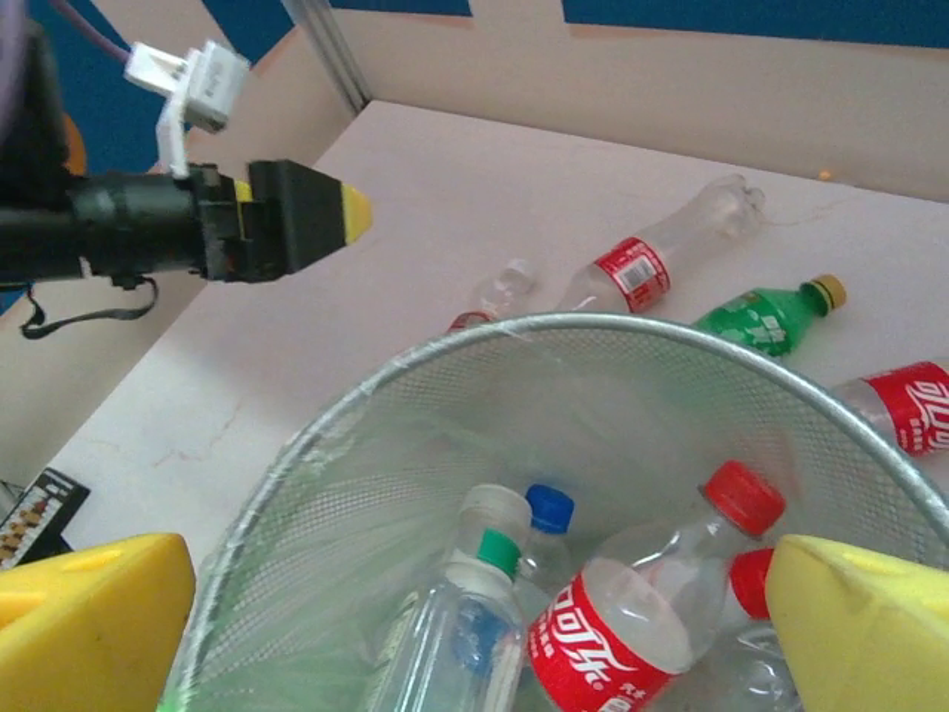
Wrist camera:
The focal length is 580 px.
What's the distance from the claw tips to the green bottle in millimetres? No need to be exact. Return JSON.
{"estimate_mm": 423}
